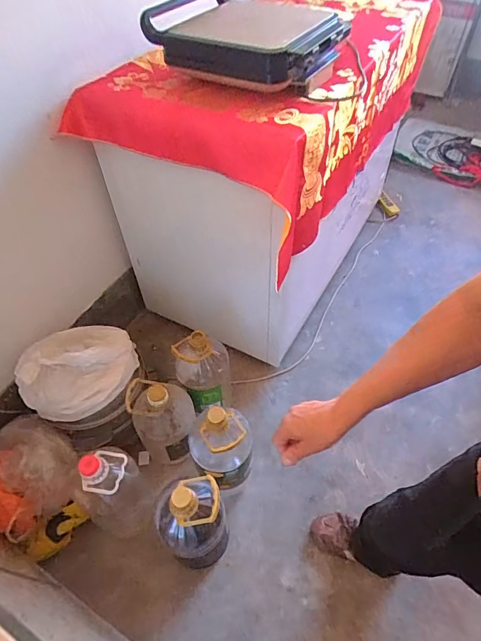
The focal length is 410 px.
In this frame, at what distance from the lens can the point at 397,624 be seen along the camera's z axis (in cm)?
89.6

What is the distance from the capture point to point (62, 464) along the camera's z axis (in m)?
0.973

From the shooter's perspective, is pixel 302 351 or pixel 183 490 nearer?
pixel 183 490

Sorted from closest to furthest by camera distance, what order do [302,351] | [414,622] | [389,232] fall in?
[414,622] < [302,351] < [389,232]

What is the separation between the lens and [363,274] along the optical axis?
1590mm

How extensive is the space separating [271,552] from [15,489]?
2.079 feet

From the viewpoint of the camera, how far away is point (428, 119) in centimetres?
224.6

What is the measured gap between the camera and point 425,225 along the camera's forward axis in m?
1.759

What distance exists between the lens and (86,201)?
124.1cm

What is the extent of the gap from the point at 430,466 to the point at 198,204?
0.968m

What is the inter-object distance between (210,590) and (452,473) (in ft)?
2.247

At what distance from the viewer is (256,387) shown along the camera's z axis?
1.325 m

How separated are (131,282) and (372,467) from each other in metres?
0.989

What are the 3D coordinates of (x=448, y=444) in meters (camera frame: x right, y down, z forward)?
(0.591, 0.353, 1.155)

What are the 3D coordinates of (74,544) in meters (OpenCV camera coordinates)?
(-0.414, 0.560, 1.014)

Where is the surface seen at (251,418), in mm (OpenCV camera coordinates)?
(34, 305, 1261)

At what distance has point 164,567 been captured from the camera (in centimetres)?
100.4

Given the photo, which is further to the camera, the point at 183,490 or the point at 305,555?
the point at 305,555

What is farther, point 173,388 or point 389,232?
point 389,232

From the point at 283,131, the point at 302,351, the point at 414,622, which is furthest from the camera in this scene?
the point at 302,351

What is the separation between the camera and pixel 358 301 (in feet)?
4.963

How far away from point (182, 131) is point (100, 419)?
2.348 feet

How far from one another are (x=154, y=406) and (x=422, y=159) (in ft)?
6.289
